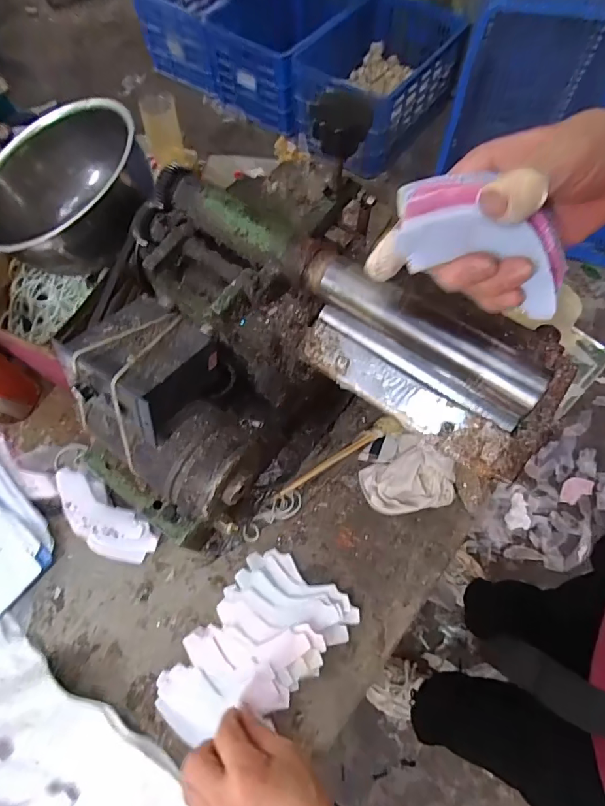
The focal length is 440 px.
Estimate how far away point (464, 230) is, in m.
0.222
